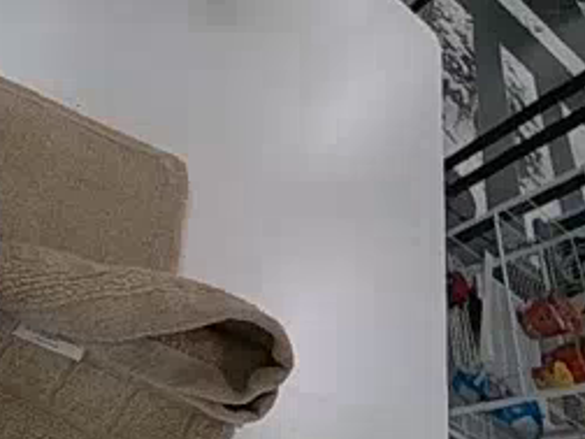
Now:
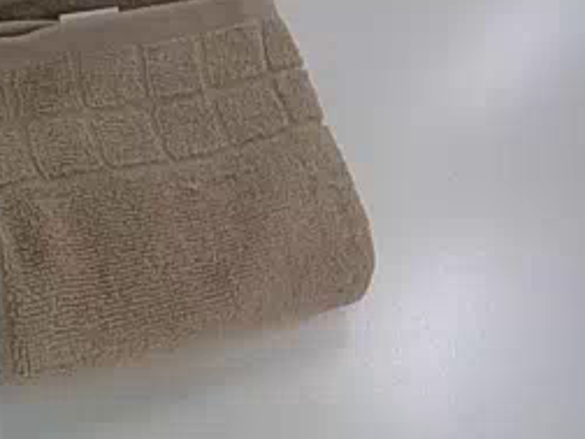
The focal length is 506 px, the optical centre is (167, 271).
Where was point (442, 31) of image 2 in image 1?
[286, 104]
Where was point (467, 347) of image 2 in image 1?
[317, 317]
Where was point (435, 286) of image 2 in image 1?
[293, 277]
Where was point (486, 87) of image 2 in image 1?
[317, 142]
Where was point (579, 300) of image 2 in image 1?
[386, 285]
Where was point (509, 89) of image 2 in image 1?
[333, 144]
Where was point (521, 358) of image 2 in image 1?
[352, 324]
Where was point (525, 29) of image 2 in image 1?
[340, 103]
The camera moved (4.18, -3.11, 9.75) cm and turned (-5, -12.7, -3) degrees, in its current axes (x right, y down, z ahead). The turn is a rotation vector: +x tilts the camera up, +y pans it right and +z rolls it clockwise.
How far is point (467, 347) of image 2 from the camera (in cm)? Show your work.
Match in image 1: (317, 317)
Lens distortion: small
Without the rotation = (317, 317) rotated by (5, 12.7, 3) degrees = (447, 286)
Disparity in y = 286 - 347 = -61 px
Pixels from centre = 286 - 271 = 15 px
Depth = (focal length * move down - pixels from centre * move ahead) / disparity = (506 * (-3.11) - 15 * 9.75) / (-61) = (-1573.66 - 146.25) / (-61) = -1719.91 / (-61) = 28.2 cm
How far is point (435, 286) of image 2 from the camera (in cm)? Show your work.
Match in image 1: (293, 277)
Lens distortion: small
Without the rotation = (293, 277) rotated by (5, 12.7, 3) degrees = (422, 242)
Disparity in y = 242 - 286 = -44 px
Pixels from centre = 242 - 271 = -29 px
Depth = (focal length * move down - pixels from centre * move ahead) / disparity = (506 * (-3.11) - (-29) * 9.75) / (-44) = (-1573.66 - (-282.75)) / (-44) = -1290.91 / (-44) = 29.3 cm
